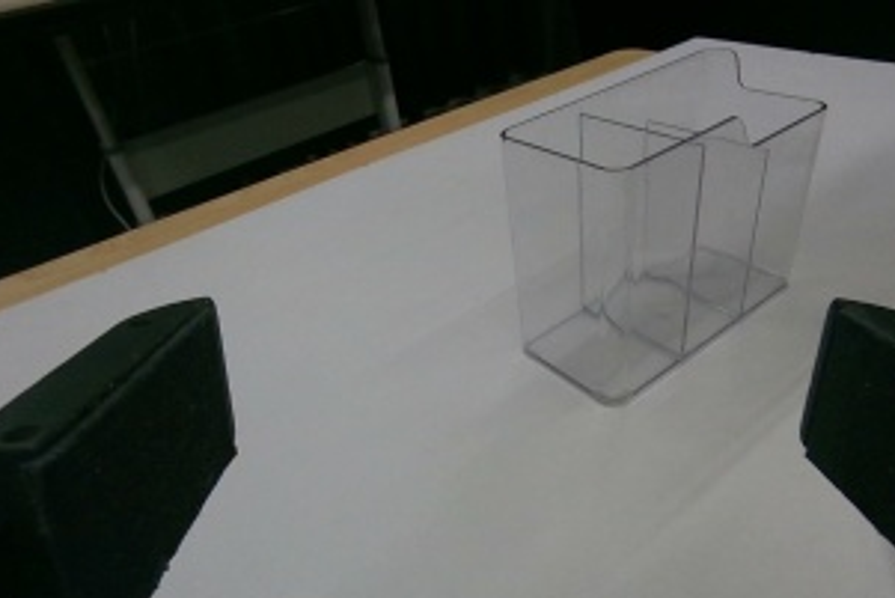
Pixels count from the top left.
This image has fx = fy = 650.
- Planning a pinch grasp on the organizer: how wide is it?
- about 13.2 cm
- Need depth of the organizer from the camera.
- about 21.0 cm
